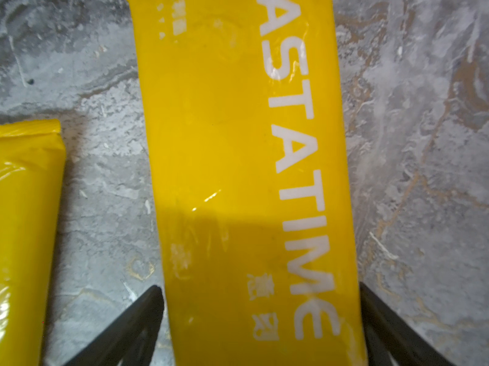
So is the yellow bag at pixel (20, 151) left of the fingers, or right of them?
It's left for the yellow bag at pixel (20, 151).
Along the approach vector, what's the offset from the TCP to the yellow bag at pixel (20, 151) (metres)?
Close to 0.021m.
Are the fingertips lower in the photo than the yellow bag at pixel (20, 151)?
Yes.
